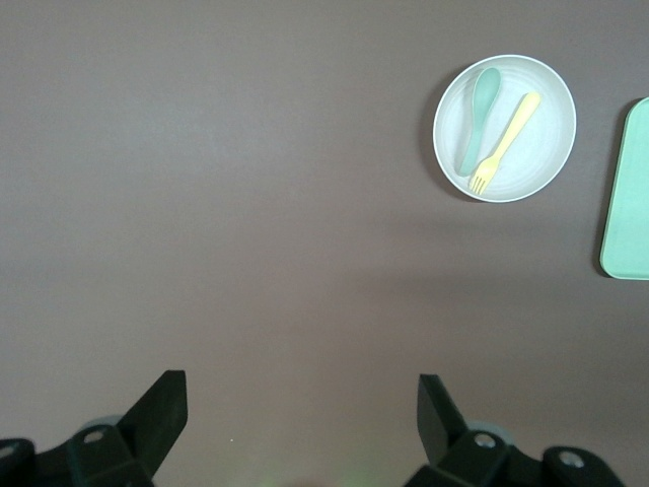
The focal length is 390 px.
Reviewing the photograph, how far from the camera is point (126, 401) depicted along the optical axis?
64.5 centimetres

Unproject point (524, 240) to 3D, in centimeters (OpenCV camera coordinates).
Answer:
(30.0, -1.1, 59.6)

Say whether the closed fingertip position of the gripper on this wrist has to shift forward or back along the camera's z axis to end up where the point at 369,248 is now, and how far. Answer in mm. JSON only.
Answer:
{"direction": "forward", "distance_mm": 433}

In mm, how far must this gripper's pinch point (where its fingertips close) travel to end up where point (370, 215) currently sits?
445

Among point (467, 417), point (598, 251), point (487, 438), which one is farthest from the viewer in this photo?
point (467, 417)

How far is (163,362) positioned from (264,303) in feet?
0.636

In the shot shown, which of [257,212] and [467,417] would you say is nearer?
[257,212]

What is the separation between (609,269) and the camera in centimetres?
59.6

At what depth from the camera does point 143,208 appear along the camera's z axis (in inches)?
23.15

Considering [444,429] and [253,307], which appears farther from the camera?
[253,307]

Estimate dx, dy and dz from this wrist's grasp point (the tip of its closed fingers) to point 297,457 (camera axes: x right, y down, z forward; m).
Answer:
(-0.040, 0.291, 0.496)

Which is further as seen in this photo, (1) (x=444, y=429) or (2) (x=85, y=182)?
(2) (x=85, y=182)

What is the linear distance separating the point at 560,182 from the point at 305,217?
382mm

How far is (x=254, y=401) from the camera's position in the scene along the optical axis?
0.643m

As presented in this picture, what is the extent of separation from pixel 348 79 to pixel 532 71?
256mm

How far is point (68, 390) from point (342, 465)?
47.2 centimetres

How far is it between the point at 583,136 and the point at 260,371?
60.7 centimetres

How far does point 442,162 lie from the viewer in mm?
562

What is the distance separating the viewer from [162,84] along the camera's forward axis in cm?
55.6

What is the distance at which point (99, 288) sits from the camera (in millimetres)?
611

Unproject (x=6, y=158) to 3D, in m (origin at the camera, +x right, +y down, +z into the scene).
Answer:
(-0.474, -0.131, 0.575)

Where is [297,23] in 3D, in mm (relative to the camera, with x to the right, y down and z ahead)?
(-42, -310, 541)

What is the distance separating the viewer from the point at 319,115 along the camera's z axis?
1.847 feet

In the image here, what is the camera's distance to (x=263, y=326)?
0.620 meters

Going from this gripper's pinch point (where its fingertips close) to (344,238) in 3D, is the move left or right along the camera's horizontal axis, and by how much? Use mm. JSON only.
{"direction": "right", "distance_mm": 35}

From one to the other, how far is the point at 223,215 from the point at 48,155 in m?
0.271

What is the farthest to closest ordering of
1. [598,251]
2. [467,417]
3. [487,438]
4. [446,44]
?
1. [467,417]
2. [598,251]
3. [446,44]
4. [487,438]
